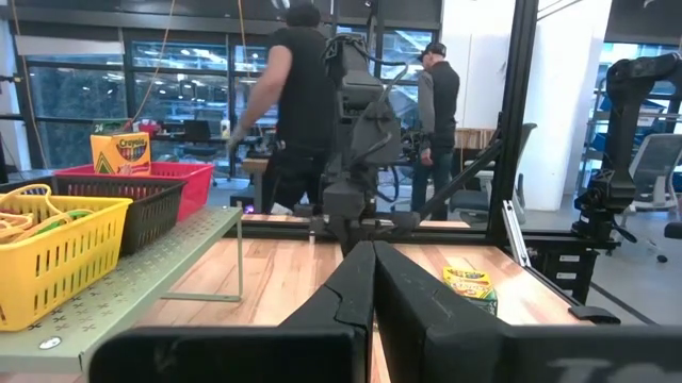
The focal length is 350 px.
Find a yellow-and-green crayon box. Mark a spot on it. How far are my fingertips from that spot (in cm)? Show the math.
Where the fingertips would meet: pixel (375, 255), depth ≈ 11.0 cm
Yellow-and-green crayon box: pixel (470, 282), depth ≈ 53.8 cm
Forward = object depth - fingertip depth = 53.8 - 11.0 = 42.8 cm
Right of the fingertips ≈ 18.8 cm
Down from the fingertips ≈ 11.7 cm
Distance = √(forward² + right² + down²) = √(42.8² + 18.8² + 11.7²) = 48.2 cm
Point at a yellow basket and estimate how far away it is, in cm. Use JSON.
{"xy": [53, 264], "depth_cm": 20.9}
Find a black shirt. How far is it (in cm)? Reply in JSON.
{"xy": [315, 94], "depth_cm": 129.1}
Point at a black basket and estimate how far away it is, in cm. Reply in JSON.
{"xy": [100, 185], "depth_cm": 38.5}
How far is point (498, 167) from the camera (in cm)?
74.7
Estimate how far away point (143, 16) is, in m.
3.543
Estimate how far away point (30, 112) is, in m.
3.512
